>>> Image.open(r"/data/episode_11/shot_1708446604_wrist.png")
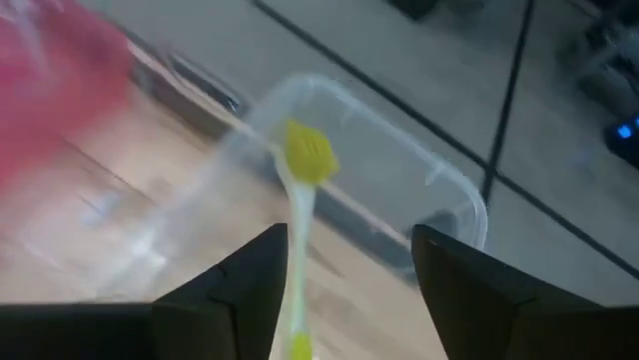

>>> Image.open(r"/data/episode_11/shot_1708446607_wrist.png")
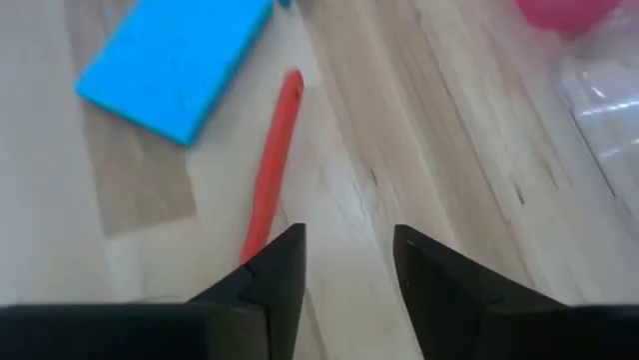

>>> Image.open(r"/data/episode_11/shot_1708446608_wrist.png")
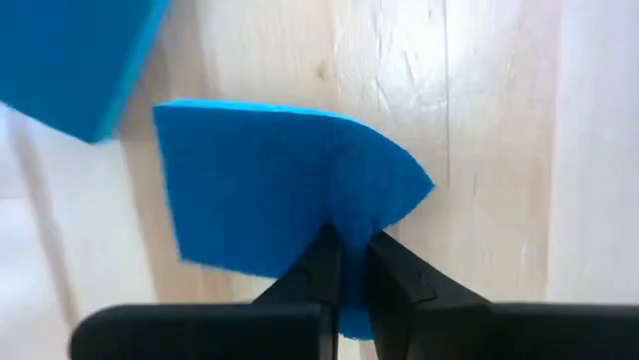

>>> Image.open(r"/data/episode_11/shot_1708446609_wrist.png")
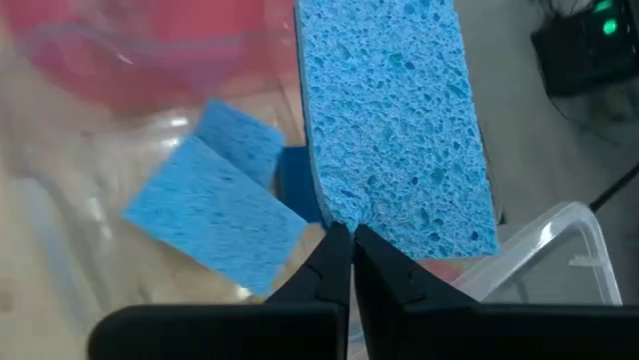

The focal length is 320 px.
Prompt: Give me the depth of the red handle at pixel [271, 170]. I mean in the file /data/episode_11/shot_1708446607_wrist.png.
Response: 18.0 cm.

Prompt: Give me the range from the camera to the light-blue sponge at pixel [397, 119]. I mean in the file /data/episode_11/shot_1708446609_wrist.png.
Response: 13.2 cm.

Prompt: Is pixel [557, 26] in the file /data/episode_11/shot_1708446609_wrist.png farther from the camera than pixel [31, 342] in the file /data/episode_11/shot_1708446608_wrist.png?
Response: Yes.

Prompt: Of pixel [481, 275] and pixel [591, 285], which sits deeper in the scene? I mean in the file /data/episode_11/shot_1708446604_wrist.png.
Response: Pixel [591, 285].

